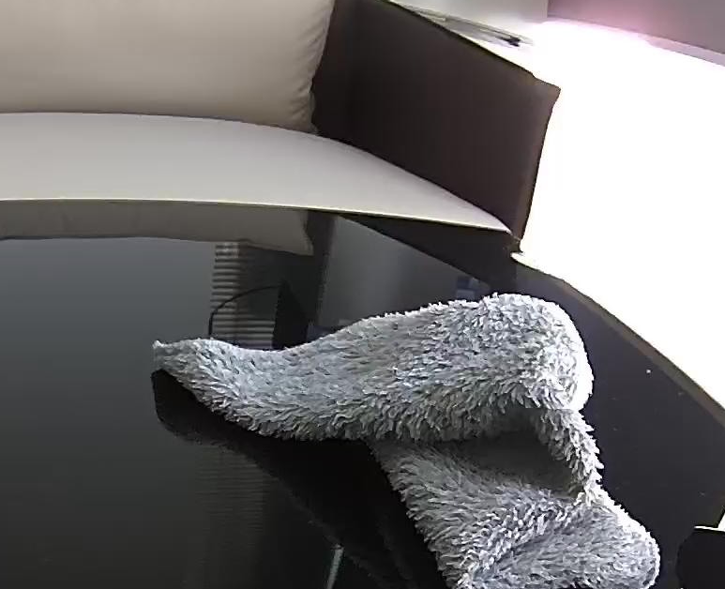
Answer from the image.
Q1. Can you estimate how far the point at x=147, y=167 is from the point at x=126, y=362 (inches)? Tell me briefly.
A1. The distance is about 21.2 inches.

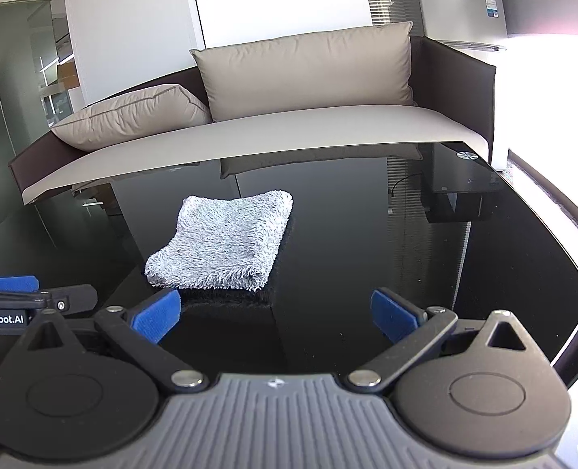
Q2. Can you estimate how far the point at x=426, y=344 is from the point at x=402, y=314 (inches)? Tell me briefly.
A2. The distance is about 1.2 inches.

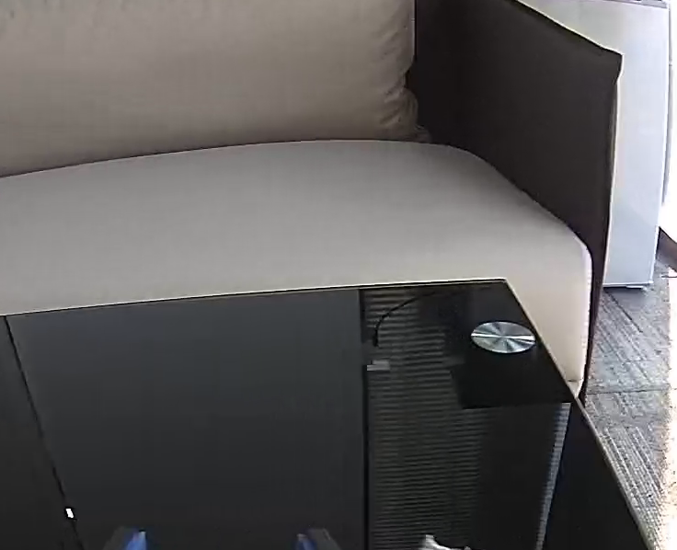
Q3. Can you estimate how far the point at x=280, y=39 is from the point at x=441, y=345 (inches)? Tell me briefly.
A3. The distance is about 32.2 inches.

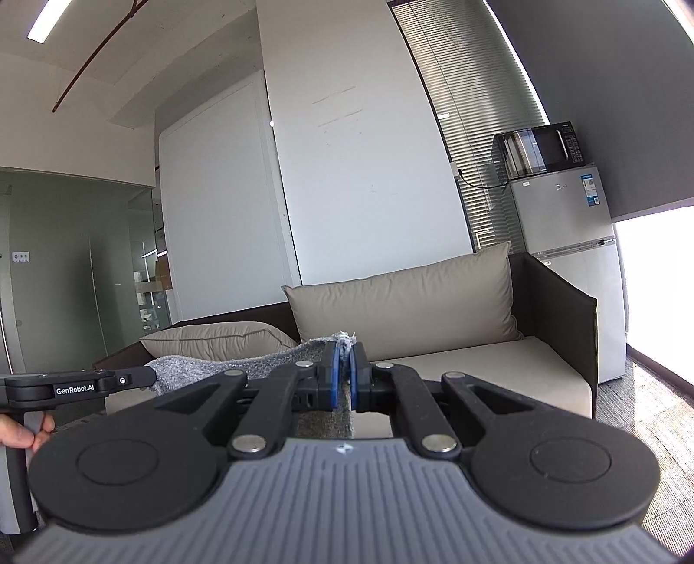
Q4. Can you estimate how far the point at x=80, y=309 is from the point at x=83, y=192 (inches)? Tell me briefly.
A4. The distance is about 47.9 inches.

